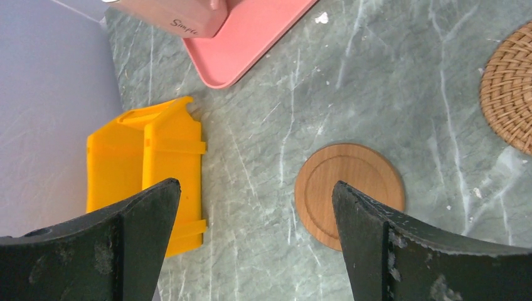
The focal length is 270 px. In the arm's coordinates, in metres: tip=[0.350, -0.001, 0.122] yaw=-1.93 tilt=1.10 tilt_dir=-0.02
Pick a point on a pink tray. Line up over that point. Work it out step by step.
Pink tray: at (224, 54)
Going straight down, the gripper lands at: (321, 184)
Error right in the image ≈ -0.113 m
Error up in the image ≈ 0.144 m
Image right, in the arm's axes = (cos(yaw), sin(yaw)) = (cos(-1.93), sin(-1.93)) = (-0.352, -0.936)
Image up, in the arm's axes = (-sin(yaw), cos(yaw)) = (0.936, -0.352)
Move = error right × image right + error up × image up = -0.113 × (-0.352, -0.936) + 0.144 × (0.936, -0.352) = (0.175, 0.055) m
Goal = tip + move = (0.350, -0.001) + (0.175, 0.055) = (0.525, 0.054) m
Length of the move = √(0.175² + 0.055²) = 0.183 m
Lined up to begin with (within 0.02 m)? 0.183 ≥ 0.02, so no
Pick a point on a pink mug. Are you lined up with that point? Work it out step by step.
Pink mug: at (189, 18)
Going straight down, the gripper lands at: (321, 184)
Error right in the image ≈ -0.117 m
Error up in the image ≈ 0.163 m
Image right, in the arm's axes = (cos(yaw), sin(yaw)) = (cos(-1.93), sin(-1.93)) = (-0.352, -0.936)
Image up, in the arm's axes = (-sin(yaw), cos(yaw)) = (0.936, -0.352)
Move = error right × image right + error up × image up = -0.117 × (-0.352, -0.936) + 0.163 × (0.936, -0.352) = (0.194, 0.052) m
Goal = tip + move = (0.350, -0.001) + (0.194, 0.052) = (0.544, 0.051) m
Length of the move = √(0.194² + 0.052²) = 0.201 m
Lined up (within 0.02 m)? 0.201 ≥ 0.02, so no
